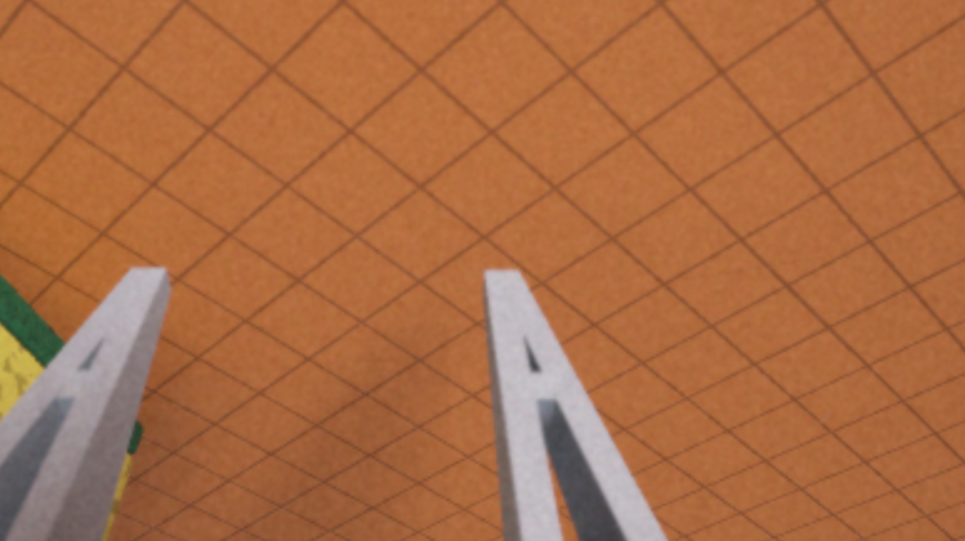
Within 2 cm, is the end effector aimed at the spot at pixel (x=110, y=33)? no
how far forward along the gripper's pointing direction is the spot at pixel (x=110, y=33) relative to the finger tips 0.020 m
